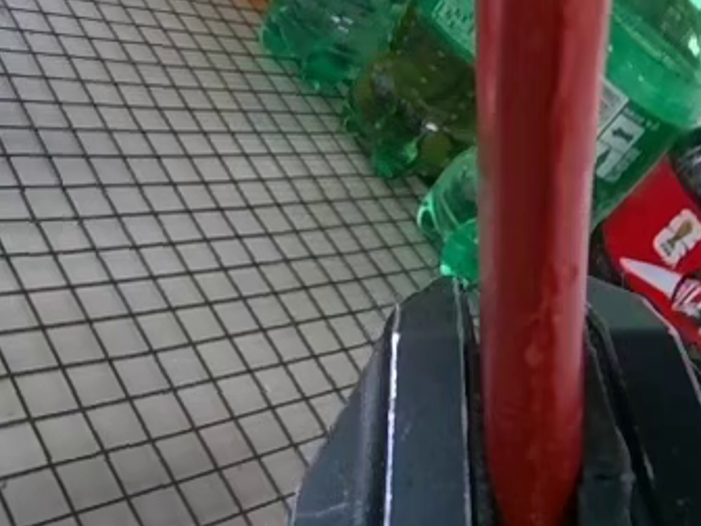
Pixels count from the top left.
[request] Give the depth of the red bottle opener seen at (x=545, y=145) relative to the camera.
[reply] 5.6 centimetres or so.
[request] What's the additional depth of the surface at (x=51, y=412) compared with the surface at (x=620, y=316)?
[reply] About 12.5 centimetres.
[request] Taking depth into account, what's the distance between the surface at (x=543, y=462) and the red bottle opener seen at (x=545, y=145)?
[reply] It comes to 2.4 centimetres.
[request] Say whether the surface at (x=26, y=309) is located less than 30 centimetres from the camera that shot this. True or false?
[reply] true
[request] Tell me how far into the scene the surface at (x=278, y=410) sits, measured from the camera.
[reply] Looks like 23.9 centimetres.
